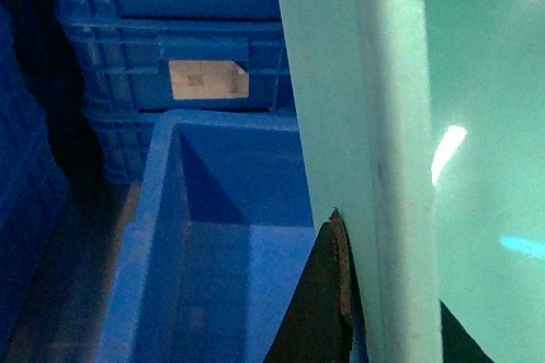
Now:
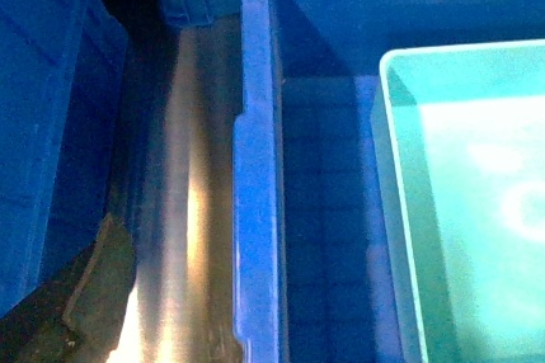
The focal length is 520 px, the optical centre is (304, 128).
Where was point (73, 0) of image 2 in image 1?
[26, 146]
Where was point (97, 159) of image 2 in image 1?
[13, 293]
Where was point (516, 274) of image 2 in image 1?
out of view
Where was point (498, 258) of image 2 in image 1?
out of view
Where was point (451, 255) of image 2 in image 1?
out of view
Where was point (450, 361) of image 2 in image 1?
out of view
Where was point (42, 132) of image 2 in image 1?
out of view
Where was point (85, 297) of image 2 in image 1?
on the gripper
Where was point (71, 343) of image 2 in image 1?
on the gripper
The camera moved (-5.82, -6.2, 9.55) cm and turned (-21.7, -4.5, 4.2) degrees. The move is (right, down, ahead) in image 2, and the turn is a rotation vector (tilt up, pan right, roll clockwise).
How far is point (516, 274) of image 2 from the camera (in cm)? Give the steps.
Match in image 1: out of view, so can't triangulate
Estimated depth ≈ 42.6 cm
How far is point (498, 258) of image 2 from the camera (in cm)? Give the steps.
Match in image 1: out of view, so can't triangulate
Estimated depth ≈ 42.9 cm
